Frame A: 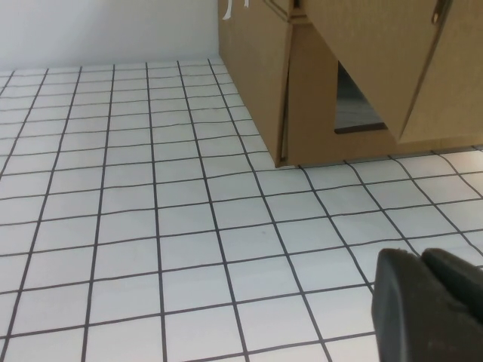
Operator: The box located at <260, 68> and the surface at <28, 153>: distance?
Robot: 25.8 cm
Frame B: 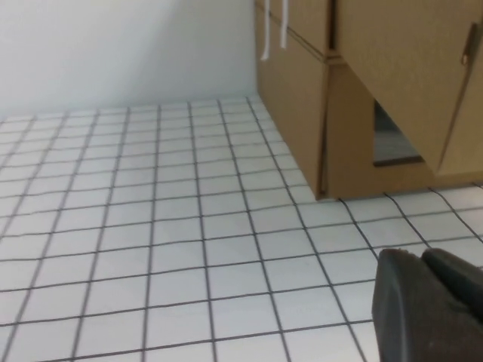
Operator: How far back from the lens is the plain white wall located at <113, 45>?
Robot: 69.8 cm
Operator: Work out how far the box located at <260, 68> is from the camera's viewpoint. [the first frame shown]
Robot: 47.9 cm
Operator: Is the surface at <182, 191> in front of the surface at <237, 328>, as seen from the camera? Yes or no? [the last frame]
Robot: No
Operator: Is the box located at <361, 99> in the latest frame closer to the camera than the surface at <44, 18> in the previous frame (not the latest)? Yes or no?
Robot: Yes
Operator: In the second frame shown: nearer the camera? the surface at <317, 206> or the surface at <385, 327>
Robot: The surface at <385, 327>
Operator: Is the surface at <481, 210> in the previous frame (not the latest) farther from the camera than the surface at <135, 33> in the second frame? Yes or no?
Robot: No
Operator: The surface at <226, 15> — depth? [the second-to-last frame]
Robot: 61.4 cm
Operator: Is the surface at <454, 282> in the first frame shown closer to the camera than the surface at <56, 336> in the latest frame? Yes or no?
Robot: Yes
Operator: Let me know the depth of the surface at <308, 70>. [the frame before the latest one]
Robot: 40.5 cm
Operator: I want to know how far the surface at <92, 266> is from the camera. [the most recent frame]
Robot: 39.9 cm
